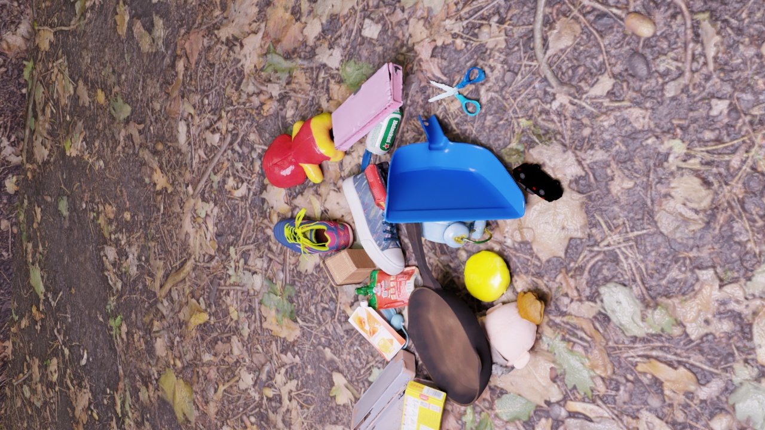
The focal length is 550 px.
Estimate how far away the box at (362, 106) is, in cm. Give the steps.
Edge pixels: (333, 139), (402, 76)
Actual size ≈ 18.7 cm
Apparent size = sqrt((402 - 333)^2 + (139 - 76)^2) = 93 px
Depth = focal length * actual size / apparent size = 550 * 18.7 / 93 = 110.6 cm
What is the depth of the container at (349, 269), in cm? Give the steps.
Edge pixels: (329, 278), (369, 257)
Actual size ≈ 9.6 cm
Apparent size = sqrt((369 - 329)^2 + (278 - 257)^2) = 45 px
Depth = focal length * actual size / apparent size = 550 * 9.6 / 45 = 117.3 cm
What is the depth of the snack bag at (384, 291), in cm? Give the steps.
Edge pixels: (355, 291), (422, 284)
Actual size ≈ 13.8 cm
Apparent size = sqrt((422 - 355)^2 + (291 - 284)^2) = 67 px
Depth = focal length * actual size / apparent size = 550 * 13.8 / 67 = 113.3 cm
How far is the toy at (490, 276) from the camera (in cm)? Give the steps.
Edge pixels: (486, 250), (486, 302)
Actual size ≈ 9.5 cm
Apparent size = 302 - 250 = 52 px
Depth = focal length * actual size / apparent size = 550 * 9.5 / 52 = 100.5 cm
